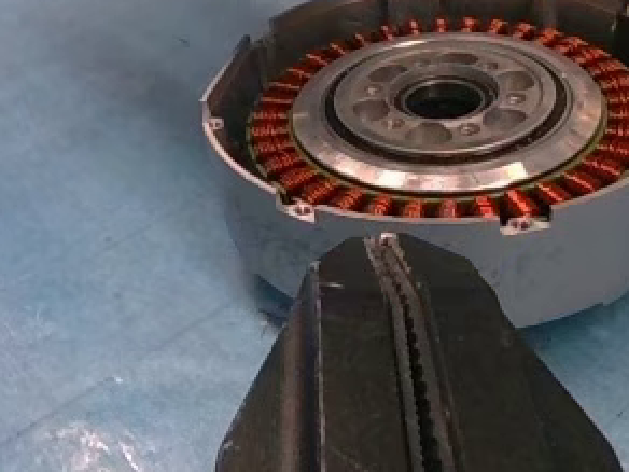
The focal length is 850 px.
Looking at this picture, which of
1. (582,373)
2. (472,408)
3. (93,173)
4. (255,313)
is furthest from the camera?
(93,173)

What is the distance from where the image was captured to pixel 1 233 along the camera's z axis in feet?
0.66

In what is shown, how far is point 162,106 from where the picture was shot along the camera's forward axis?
23.7 centimetres

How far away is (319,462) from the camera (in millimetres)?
65

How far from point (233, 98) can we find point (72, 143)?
2.84 inches

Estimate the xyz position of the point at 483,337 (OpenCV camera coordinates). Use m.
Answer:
(0.015, 0.009, 0.078)

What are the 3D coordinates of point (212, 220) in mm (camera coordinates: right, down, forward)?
(-24, -4, 194)

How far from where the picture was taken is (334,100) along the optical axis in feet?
0.56

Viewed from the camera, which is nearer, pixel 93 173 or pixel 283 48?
pixel 283 48

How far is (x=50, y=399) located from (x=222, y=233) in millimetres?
52

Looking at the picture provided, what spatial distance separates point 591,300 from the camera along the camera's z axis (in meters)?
0.14

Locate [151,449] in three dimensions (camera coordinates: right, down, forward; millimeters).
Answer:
(-28, 36, 147)

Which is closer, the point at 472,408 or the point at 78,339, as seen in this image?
the point at 472,408

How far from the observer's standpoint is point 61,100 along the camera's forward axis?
248 millimetres

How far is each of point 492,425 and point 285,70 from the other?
0.13m

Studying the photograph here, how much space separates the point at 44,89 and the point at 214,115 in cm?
11.1

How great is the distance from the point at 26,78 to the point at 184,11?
58 mm

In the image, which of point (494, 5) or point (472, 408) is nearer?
point (472, 408)

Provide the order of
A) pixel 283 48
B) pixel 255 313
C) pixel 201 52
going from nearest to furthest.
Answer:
pixel 255 313 → pixel 283 48 → pixel 201 52

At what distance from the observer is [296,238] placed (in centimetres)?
14.2

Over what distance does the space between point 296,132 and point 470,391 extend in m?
0.10

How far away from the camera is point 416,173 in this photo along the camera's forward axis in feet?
0.49

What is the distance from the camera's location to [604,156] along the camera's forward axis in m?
0.15
